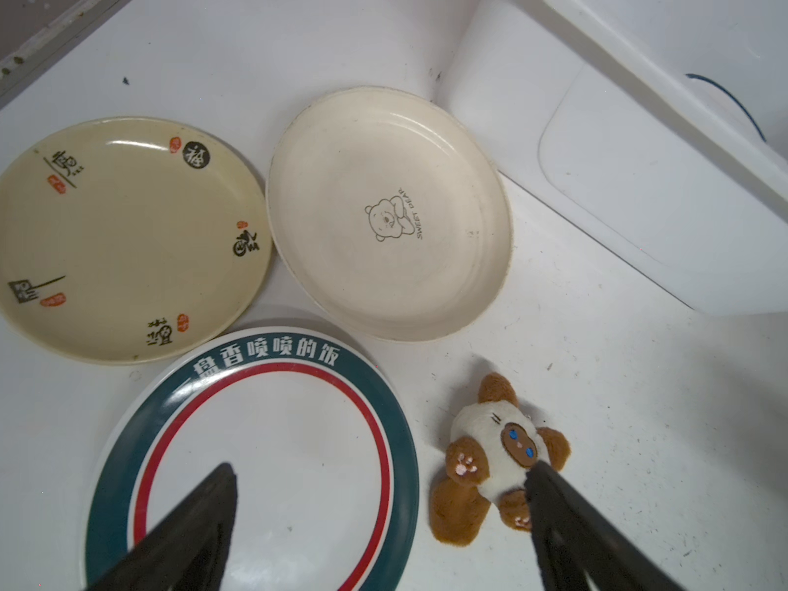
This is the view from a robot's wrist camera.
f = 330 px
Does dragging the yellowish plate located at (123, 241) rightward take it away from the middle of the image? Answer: no
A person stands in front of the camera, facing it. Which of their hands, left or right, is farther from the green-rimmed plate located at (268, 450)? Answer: left
